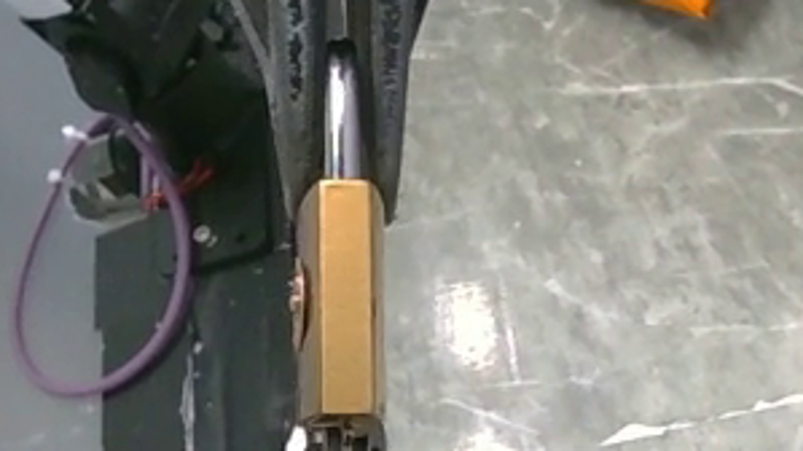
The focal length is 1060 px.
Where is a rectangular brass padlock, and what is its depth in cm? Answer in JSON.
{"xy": [339, 283], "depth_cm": 13.8}
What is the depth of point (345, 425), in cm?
13.9
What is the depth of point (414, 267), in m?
0.545
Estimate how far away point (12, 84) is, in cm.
72.9
